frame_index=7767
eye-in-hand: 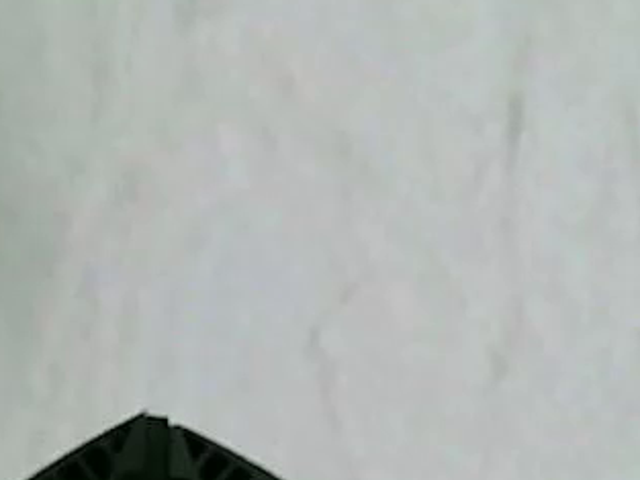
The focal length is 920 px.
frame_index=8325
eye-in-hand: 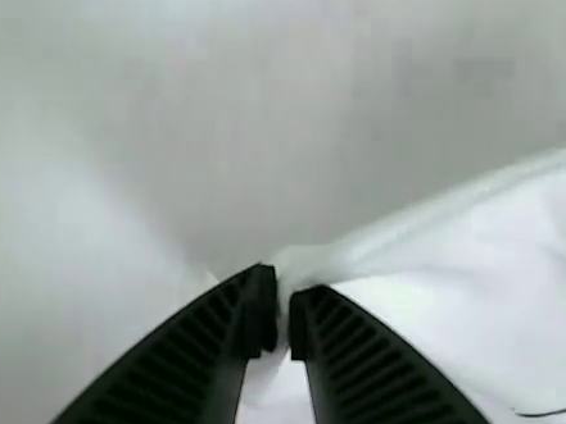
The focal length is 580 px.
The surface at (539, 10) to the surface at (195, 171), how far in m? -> 0.123 metres
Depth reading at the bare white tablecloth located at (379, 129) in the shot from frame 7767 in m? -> 0.188 metres
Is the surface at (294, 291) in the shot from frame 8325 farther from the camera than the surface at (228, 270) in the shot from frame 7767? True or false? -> false
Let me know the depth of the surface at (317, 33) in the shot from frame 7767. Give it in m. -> 0.188 metres
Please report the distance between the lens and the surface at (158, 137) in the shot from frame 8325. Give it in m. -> 0.198 metres
